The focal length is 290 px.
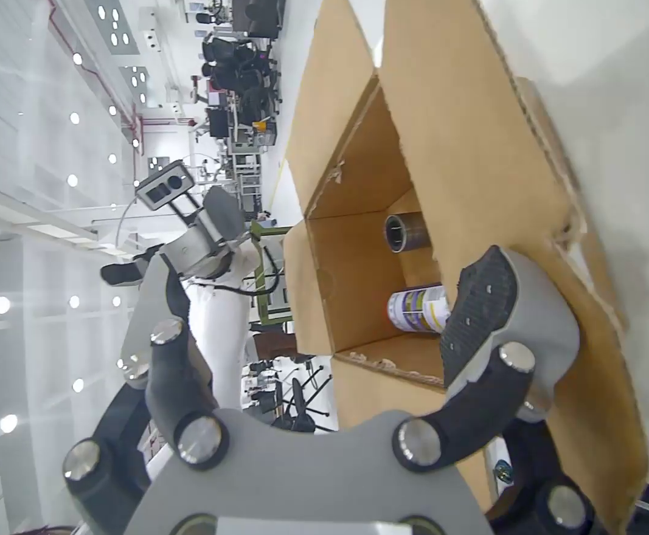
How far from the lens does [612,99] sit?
19.0 cm

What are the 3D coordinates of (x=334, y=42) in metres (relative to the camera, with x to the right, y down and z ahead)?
(0.008, -0.206, 0.245)

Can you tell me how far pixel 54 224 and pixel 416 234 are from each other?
585.9 centimetres

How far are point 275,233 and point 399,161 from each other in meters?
1.693

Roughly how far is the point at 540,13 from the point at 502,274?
0.980 ft

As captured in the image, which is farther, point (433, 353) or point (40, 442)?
point (40, 442)

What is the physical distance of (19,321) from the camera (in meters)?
4.056

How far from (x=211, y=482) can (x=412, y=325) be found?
1.233 feet

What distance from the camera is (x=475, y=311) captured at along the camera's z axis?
0.085 metres

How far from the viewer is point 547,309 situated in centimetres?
7.3

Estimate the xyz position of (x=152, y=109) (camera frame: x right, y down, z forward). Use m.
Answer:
(-3.520, -3.178, 5.506)

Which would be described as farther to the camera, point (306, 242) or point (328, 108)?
point (306, 242)

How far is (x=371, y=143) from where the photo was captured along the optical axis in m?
0.282

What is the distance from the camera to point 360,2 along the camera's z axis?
64.56 inches

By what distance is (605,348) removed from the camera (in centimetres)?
7.9

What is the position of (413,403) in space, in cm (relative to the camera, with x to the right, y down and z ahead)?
(7.2, 11.2, 24.3)

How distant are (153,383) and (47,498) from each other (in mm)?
6132

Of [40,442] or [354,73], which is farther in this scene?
[40,442]

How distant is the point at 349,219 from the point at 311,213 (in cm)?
7.6

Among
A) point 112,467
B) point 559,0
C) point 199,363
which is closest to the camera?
point 112,467

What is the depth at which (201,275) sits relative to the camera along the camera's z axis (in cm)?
37.1

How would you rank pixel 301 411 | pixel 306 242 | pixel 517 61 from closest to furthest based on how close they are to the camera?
pixel 517 61
pixel 306 242
pixel 301 411

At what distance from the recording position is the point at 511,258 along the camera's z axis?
84 millimetres
